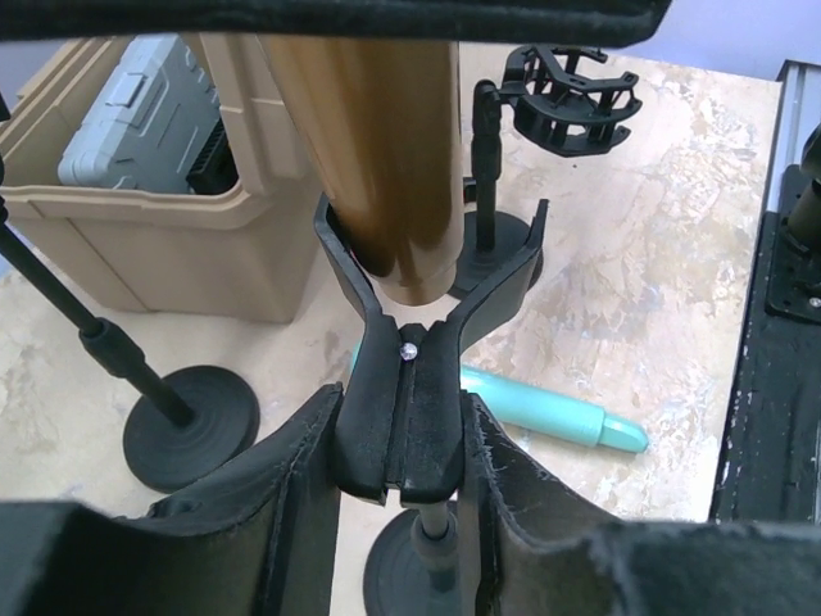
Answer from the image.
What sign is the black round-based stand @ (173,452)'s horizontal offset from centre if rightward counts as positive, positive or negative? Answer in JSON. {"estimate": "negative"}
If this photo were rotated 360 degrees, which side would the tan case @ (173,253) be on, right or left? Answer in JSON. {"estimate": "left"}
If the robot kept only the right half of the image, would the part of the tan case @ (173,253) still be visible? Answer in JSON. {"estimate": "no"}
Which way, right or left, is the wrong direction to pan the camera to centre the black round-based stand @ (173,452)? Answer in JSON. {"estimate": "right"}
